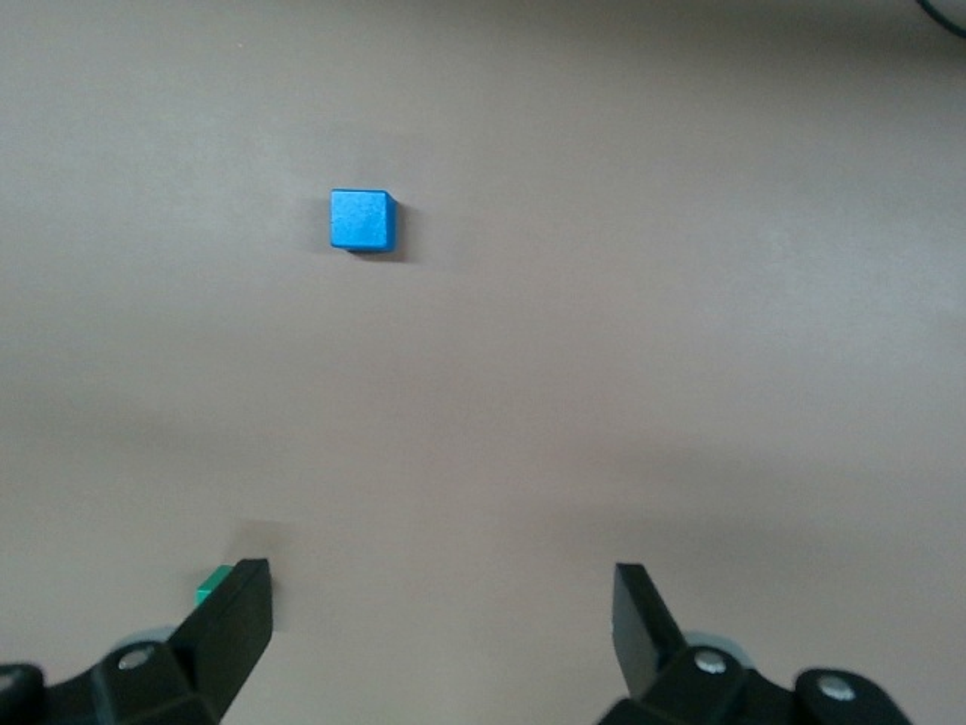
[INFO] the blue block near 364,212 lateral offset from jaws (cm): left by 9.1
[INFO] the blue block near 364,212 vertical misalignment, end effector frame (cm): up by 15.1
[INFO] the blue block near 364,212 observed depth (cm): 50.1
